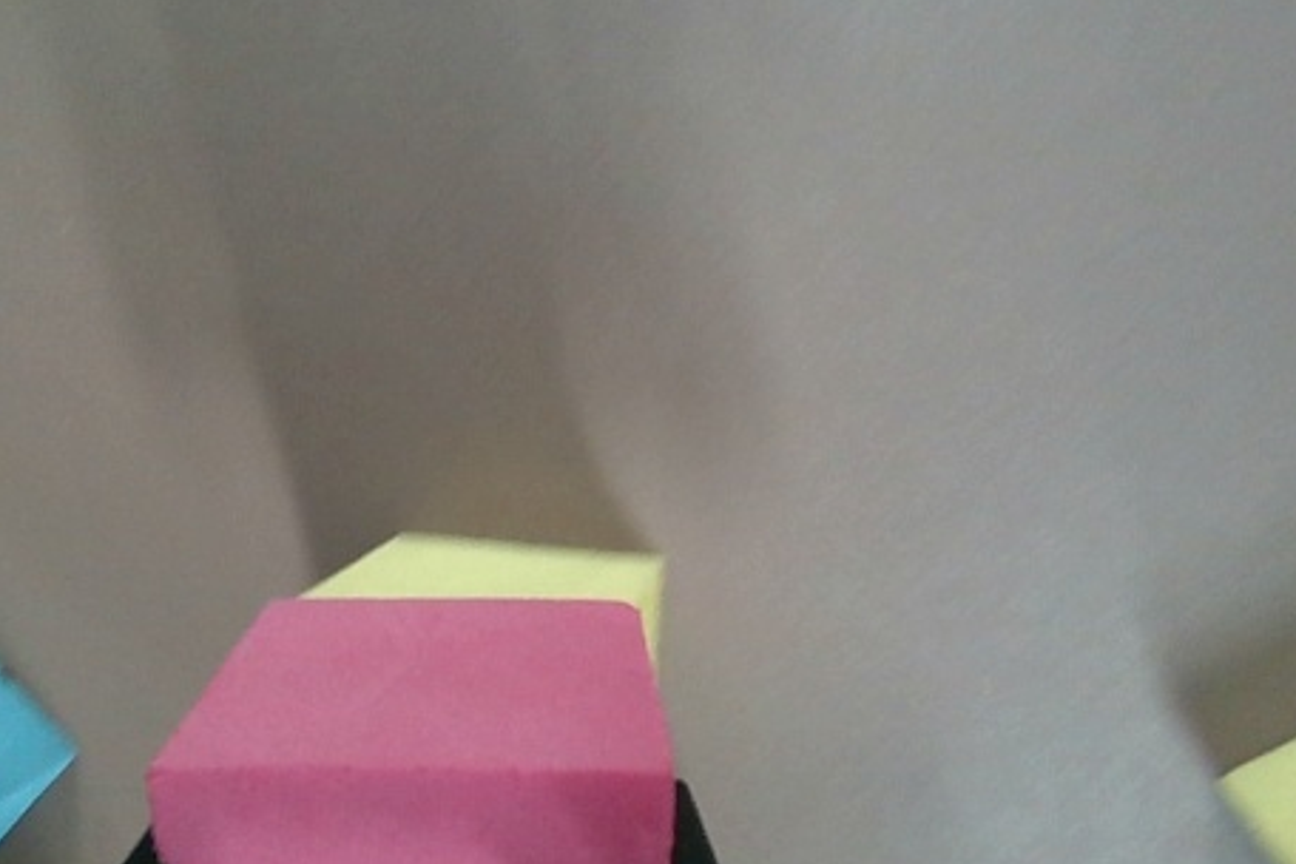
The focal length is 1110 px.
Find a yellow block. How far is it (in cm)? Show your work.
Location: (419, 564)
Edges: (363, 554), (657, 605)
Size in pixels = √((657 - 363)² + (605 - 554)²) = 298 px
True size ≈ 6.8 cm
Distance = focal length × true size / size in pixels = 1110 × 6.8 / 298 = 25.3 cm
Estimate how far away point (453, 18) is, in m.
0.24
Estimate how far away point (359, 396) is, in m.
0.26
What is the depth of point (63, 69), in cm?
27.1
